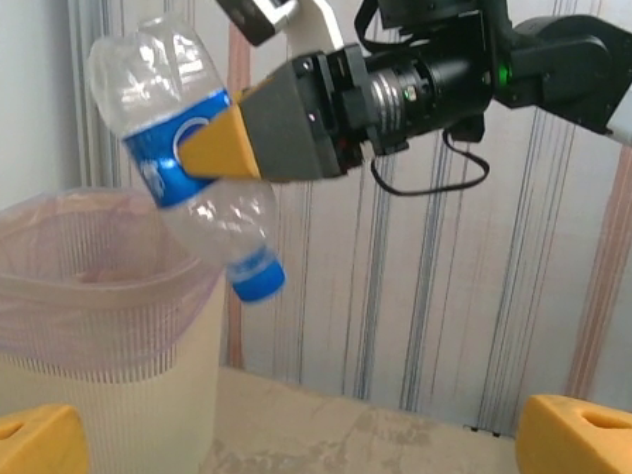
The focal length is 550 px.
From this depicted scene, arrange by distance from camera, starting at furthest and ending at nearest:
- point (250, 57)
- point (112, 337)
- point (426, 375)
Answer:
point (426, 375), point (250, 57), point (112, 337)

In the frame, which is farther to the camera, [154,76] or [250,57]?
[250,57]

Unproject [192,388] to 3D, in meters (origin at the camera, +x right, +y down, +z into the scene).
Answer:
(-0.126, 0.154, 0.557)

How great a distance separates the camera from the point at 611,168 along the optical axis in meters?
0.684

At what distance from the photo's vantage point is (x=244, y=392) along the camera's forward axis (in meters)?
0.814

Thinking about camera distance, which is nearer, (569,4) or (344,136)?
(344,136)

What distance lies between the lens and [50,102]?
2.831ft

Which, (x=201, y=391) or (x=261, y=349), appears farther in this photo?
(x=261, y=349)

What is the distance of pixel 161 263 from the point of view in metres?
0.694

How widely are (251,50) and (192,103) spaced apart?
53.6 centimetres

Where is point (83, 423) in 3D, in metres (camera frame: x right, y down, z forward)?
(-0.221, 0.178, 0.518)

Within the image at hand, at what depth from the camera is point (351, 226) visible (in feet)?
2.651

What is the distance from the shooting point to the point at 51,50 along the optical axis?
84.4cm

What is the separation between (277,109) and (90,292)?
27.6 cm

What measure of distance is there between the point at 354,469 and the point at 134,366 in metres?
0.332

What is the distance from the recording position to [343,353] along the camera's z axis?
2.884ft

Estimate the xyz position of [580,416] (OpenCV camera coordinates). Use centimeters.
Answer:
(3.9, 2.6, 8.2)

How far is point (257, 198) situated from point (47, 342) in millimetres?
303

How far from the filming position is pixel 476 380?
824 mm

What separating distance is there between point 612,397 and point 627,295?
151mm

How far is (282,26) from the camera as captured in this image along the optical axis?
30.4cm

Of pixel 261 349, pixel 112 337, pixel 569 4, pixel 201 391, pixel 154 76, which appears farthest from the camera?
pixel 261 349

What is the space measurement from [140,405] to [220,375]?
335mm
